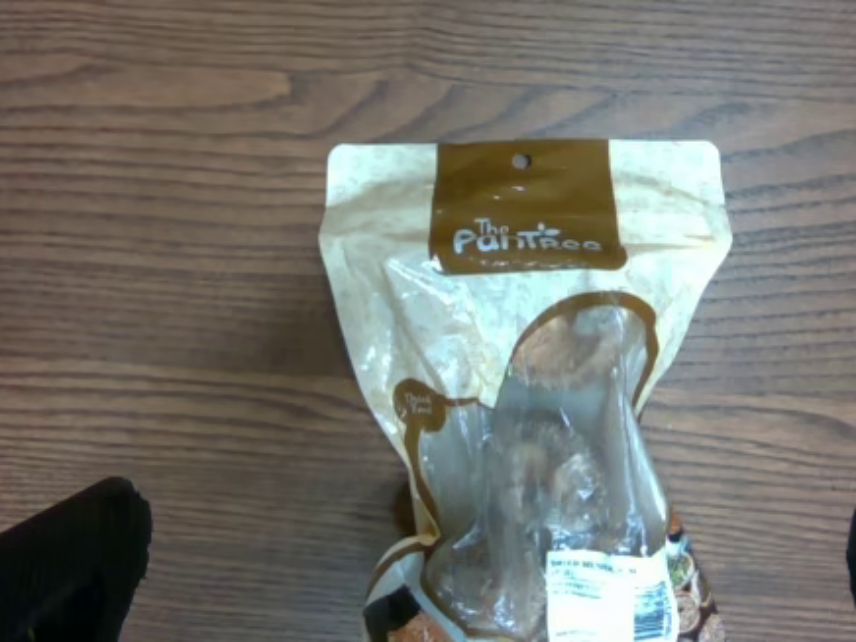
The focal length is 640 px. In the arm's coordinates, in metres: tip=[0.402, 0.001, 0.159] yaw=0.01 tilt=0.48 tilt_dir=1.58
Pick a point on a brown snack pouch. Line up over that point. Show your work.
Brown snack pouch: pixel (525, 256)
Spot straight below the gripper: (480, 391)
Error right in the picture ≈ 0.015 m
Error up in the picture ≈ 0.048 m
Picture right, in the arm's axes = (cos(yaw), sin(yaw)) = (cos(0.01), sin(0.01)) = (1.000, 0.010)
Picture up, in the arm's axes = (-sin(yaw), cos(yaw)) = (-0.010, 1.000)
Move = error right × picture right + error up × picture up = 0.015 × (1.000, 0.010) + 0.048 × (-0.010, 1.000) = (0.015, 0.048) m
Goal = tip + move = (0.402, 0.001) + (0.015, 0.048) = (0.417, 0.049) m
Length of the move = √(0.015² + 0.048²) = 0.050 m
Lined up before moving (within 0.02 m)? 0.050 ≥ 0.02, so no
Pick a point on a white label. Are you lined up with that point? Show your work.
White label: pixel (611, 595)
Spot straight below the gripper: (480, 391)
Error right in the picture ≈ 0.047 m
Error up in the picture ≈ -0.073 m
Picture right, in the arm's axes = (cos(yaw), sin(yaw)) = (cos(0.01), sin(0.01)) = (1.000, 0.010)
Picture up, in the arm's axes = (-sin(yaw), cos(yaw)) = (-0.010, 1.000)
Move = error right × picture right + error up × picture up = 0.047 × (1.000, 0.010) + (-0.073) × (-0.010, 1.000) = (0.048, -0.073) m
Goal = tip + move = (0.402, 0.001) + (0.048, -0.073) = (0.450, -0.072) m
Length of the move = √(0.048² + (-0.073)²) = 0.087 m
Lined up (within 0.02 m)? 0.087 ≥ 0.02, so no
